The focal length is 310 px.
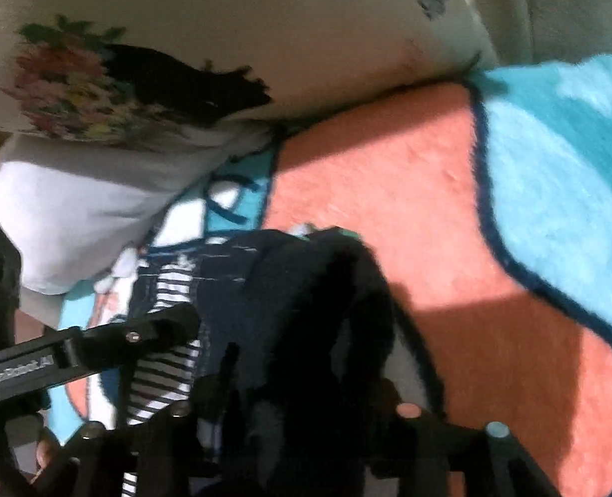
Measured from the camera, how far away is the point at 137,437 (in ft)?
0.226

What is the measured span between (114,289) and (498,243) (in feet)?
1.147

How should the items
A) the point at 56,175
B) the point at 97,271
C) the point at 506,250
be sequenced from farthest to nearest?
the point at 97,271 > the point at 56,175 > the point at 506,250

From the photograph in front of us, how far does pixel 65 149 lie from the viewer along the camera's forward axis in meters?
0.196

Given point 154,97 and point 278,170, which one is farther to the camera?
point 278,170

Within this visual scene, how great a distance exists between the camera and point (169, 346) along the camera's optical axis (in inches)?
5.12

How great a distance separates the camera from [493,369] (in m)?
0.099

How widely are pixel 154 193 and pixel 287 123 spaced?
0.127m

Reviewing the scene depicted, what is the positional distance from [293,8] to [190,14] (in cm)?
4.1

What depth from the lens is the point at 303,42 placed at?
11.9 centimetres

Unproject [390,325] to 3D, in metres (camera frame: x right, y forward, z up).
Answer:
(0.034, 0.117, -0.030)

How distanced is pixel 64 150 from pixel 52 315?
38.5 cm

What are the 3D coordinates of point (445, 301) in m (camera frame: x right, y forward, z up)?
(0.060, 0.121, -0.022)

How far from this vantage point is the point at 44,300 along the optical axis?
395mm

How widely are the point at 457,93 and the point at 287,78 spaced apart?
99mm

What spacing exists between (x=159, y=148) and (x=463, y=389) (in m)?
0.255

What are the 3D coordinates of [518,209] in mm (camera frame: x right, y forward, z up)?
(96, 114, 19)

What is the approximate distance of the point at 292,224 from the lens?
179 mm

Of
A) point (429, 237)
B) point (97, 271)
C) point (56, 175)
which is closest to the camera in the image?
point (429, 237)

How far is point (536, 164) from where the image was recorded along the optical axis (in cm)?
11.4

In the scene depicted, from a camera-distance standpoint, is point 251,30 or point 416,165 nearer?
point 251,30

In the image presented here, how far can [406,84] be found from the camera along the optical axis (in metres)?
0.168

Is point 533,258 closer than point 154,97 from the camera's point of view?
Yes
